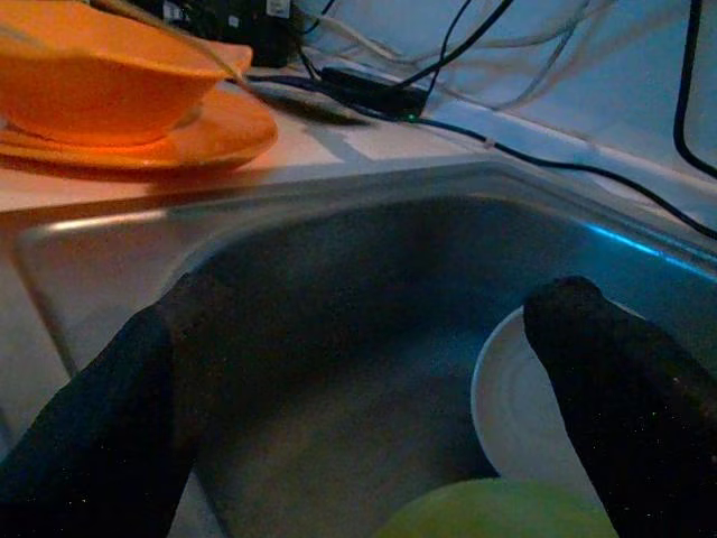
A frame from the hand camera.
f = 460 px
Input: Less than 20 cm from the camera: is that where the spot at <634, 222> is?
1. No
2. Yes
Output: 1
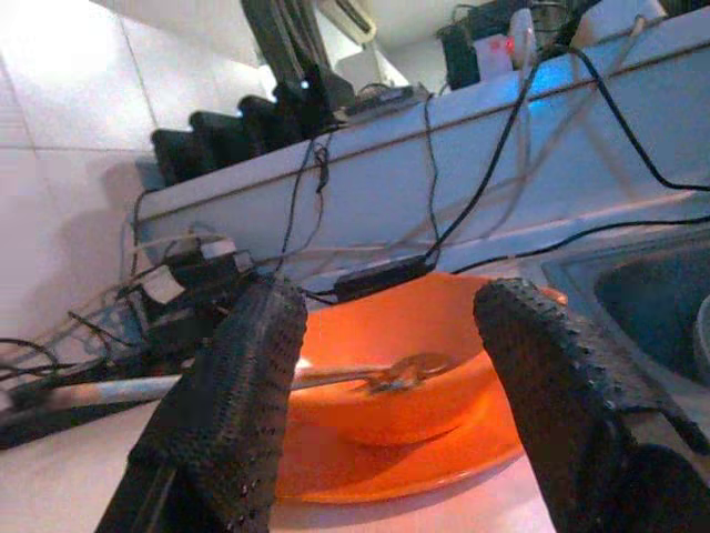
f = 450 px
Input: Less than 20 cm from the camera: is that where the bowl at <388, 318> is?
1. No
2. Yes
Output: 1
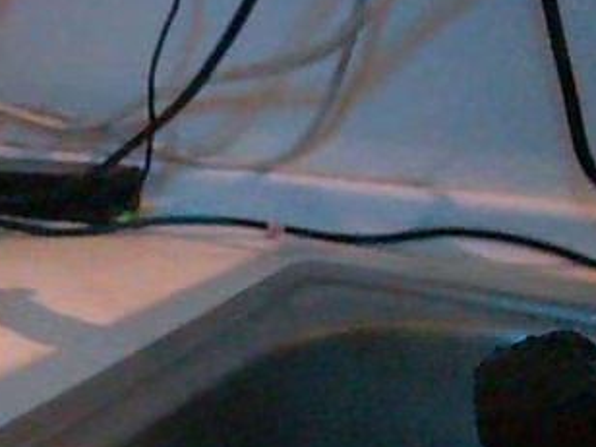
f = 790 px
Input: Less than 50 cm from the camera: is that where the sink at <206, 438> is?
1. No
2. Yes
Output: 2
